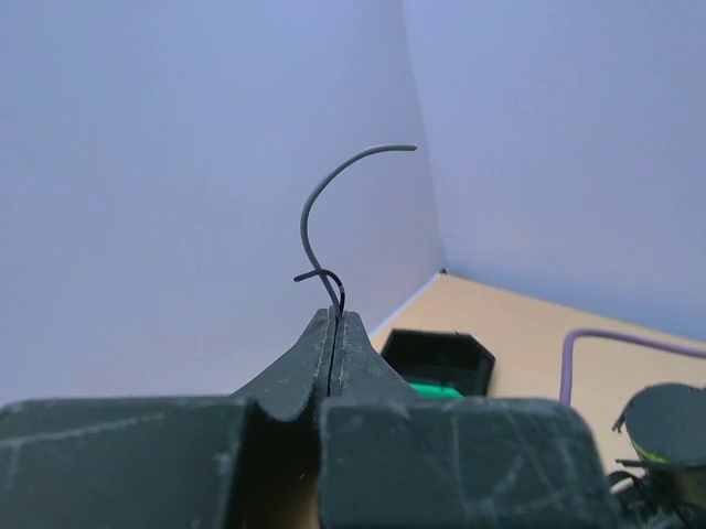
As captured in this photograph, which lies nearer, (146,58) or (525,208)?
(146,58)

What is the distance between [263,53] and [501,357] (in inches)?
24.74

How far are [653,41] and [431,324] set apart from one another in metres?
0.581

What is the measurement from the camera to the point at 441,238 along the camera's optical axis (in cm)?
101.9

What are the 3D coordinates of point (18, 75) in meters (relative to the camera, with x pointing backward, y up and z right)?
(-0.416, 0.190, -0.329)

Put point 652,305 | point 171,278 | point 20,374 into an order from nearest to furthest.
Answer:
1. point 20,374
2. point 171,278
3. point 652,305

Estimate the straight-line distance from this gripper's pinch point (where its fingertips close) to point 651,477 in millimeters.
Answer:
275

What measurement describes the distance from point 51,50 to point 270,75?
0.890 ft

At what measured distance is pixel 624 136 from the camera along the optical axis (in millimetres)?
643

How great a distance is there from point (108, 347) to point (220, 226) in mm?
215

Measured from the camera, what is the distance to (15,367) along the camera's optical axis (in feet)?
1.583

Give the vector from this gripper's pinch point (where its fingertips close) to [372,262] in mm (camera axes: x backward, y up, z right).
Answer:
(-725, 32, 38)

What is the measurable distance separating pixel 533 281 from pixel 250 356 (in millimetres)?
587

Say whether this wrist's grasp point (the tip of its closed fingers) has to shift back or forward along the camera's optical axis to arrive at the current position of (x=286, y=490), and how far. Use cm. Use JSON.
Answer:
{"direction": "back", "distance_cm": 9.2}

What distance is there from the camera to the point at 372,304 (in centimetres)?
90.6

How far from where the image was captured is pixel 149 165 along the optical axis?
532 mm

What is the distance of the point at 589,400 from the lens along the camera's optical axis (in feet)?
2.144

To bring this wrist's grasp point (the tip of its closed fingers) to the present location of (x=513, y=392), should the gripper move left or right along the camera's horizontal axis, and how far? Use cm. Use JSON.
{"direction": "right", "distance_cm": 26.2}

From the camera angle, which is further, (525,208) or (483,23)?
(525,208)

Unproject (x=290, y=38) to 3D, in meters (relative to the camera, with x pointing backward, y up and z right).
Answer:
(-0.628, 0.341, -0.096)

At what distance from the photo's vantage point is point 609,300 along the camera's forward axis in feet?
2.630

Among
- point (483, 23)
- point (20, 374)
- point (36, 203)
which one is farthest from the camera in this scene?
point (483, 23)

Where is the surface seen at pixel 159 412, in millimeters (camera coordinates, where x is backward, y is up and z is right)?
(-33, -11, -15)

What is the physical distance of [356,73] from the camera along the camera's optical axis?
2.402 feet

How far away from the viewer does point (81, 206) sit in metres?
0.490

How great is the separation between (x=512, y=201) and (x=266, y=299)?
19.76 inches

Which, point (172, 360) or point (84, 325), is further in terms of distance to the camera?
point (172, 360)
